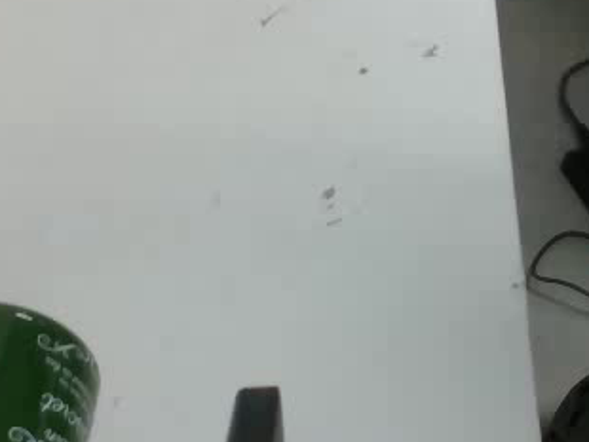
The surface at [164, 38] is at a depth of 71.7 cm.
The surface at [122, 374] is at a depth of 57.3 cm.
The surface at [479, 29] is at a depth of 74.3 cm.
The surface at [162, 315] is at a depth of 59.6 cm.
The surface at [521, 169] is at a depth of 142.9 cm.
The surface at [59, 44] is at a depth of 70.7 cm.
